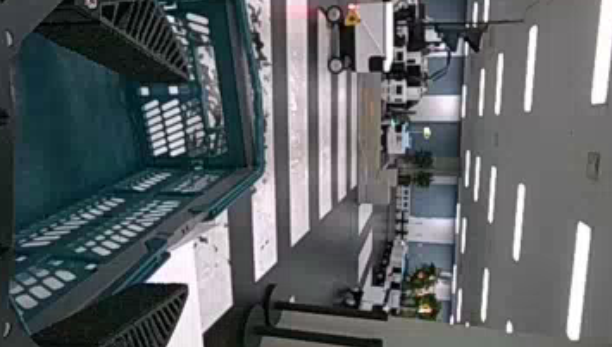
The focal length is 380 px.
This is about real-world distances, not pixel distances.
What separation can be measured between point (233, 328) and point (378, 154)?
597.0 cm

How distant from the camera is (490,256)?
25.406 feet

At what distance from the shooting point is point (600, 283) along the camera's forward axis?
122.49 inches

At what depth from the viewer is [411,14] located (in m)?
8.073

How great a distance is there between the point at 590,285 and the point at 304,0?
12.244 feet

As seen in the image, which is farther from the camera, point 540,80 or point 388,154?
point 388,154

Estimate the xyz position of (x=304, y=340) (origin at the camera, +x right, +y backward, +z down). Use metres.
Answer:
(-0.009, -2.357, 1.069)

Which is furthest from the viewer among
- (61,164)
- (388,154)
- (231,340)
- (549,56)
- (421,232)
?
(421,232)

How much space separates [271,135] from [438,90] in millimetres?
11370

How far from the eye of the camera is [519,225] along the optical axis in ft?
18.632

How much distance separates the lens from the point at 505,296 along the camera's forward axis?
248.74 inches

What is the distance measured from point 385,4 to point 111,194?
416.9cm

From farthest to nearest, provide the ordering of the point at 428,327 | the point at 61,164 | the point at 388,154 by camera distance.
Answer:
the point at 388,154 > the point at 428,327 > the point at 61,164

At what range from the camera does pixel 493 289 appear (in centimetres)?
718.9

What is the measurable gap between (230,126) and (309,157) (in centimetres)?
330.2

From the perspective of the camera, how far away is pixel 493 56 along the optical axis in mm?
8253

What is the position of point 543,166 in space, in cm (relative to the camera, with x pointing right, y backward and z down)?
(315.9, -477.4, -9.3)

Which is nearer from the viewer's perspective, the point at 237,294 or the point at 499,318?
the point at 237,294

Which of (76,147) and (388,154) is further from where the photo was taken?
(388,154)

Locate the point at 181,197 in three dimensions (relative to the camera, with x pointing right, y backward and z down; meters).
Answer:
(-0.120, -0.368, 0.024)

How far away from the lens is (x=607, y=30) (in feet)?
10.554

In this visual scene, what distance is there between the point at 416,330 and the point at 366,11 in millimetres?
3237

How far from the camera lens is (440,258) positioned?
44.215 ft
